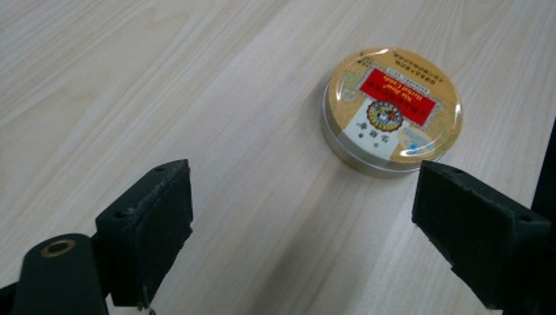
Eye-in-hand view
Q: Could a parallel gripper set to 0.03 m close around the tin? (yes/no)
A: no
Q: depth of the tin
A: roughly 0.143 m
